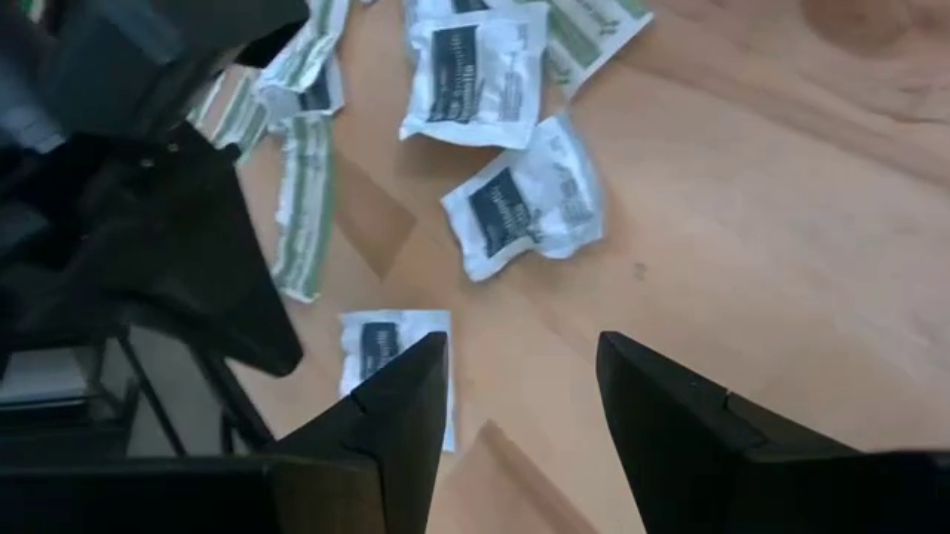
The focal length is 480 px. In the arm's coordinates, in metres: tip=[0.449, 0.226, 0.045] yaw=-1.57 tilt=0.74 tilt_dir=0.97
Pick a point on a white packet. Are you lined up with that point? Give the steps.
White packet: pixel (526, 208)
Where the gripper would land, going straight down: (610, 331)
Error right in the image ≈ -0.028 m
Error up in the image ≈ 0.039 m
Image right, in the arm's axes = (cos(yaw), sin(yaw)) = (cos(-1.57), sin(-1.57)) = (0.001, -1.000)
Image up, in the arm's axes = (-sin(yaw), cos(yaw)) = (1.000, 0.001)
Move = error right * image right + error up * image up = -0.028 * (0.001, -1.000) + 0.039 * (1.000, 0.001) = (0.039, 0.028) m
Goal = tip + move = (0.449, 0.226) + (0.039, 0.028) = (0.488, 0.254) m
Distance to move = sqrt(0.039^2 + 0.028^2) = 0.048 m
Lined up (within 0.02 m)? 0.048 >= 0.02, so no
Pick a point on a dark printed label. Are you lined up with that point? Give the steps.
Dark printed label: pixel (456, 91)
Where the gripper would land, going straight down: (610, 331)
Error right in the image ≈ -0.058 m
Error up in the image ≈ 0.086 m
Image right, in the arm's axes = (cos(yaw), sin(yaw)) = (cos(-1.57), sin(-1.57)) = (0.001, -1.000)
Image up, in the arm's axes = (-sin(yaw), cos(yaw)) = (1.000, 0.001)
Move = error right * image right + error up * image up = -0.058 * (0.001, -1.000) + 0.086 * (1.000, 0.001) = (0.086, 0.058) m
Goal = tip + move = (0.449, 0.226) + (0.086, 0.058) = (0.535, 0.284) m
Distance to move = sqrt(0.086^2 + 0.058^2) = 0.104 m
Lined up (within 0.02 m)? 0.104 >= 0.02, so no
